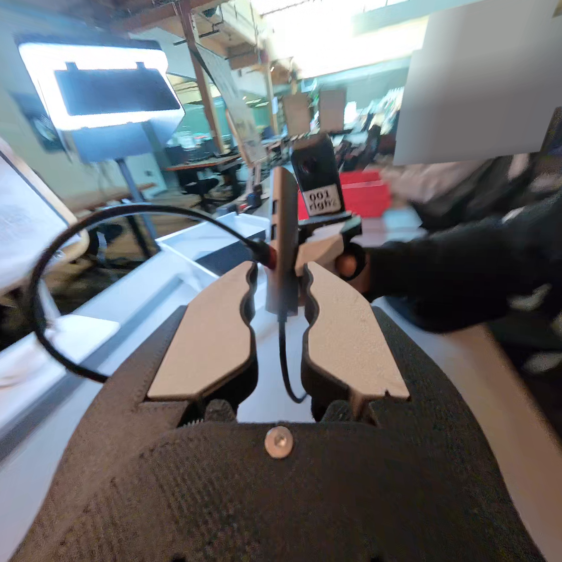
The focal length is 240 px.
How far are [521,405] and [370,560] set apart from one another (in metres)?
0.33

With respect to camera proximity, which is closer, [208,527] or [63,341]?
[208,527]

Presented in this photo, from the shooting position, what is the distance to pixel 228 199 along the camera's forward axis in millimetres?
4291

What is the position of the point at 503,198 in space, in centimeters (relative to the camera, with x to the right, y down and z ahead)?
(76.0, -28.0, 80.5)

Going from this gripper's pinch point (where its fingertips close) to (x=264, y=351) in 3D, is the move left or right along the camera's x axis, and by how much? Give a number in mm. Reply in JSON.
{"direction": "left", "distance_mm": 24}

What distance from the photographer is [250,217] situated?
1.944ft

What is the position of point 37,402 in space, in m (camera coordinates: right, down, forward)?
(-0.340, 0.169, 0.329)

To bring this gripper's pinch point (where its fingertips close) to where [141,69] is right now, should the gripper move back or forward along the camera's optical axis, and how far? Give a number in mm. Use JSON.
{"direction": "forward", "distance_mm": 268}

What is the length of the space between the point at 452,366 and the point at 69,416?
49.3 centimetres

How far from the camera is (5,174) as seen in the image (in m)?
0.36

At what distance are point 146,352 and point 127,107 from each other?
0.51 m

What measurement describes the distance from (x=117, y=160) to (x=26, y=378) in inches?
22.33

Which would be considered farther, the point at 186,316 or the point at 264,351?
the point at 264,351

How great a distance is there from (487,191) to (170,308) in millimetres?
1069

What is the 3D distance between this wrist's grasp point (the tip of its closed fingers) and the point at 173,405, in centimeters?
9.7

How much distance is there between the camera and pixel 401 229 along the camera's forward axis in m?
0.64

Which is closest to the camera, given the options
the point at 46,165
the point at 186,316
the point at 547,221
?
the point at 186,316

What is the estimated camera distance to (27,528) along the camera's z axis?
21.4 centimetres

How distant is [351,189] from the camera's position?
2.249 ft

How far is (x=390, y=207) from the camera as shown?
0.79 metres

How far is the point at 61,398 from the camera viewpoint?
329 mm

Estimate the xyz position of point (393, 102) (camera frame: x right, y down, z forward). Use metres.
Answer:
(2.088, -3.324, 4.386)

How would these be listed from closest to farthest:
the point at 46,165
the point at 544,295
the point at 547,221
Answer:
the point at 547,221, the point at 544,295, the point at 46,165

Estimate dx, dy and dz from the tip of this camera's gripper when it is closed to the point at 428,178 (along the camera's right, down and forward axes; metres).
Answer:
(0.499, -0.337, 0.651)

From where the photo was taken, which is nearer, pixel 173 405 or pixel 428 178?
pixel 173 405

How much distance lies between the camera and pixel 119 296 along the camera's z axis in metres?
0.55

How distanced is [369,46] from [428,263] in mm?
6544
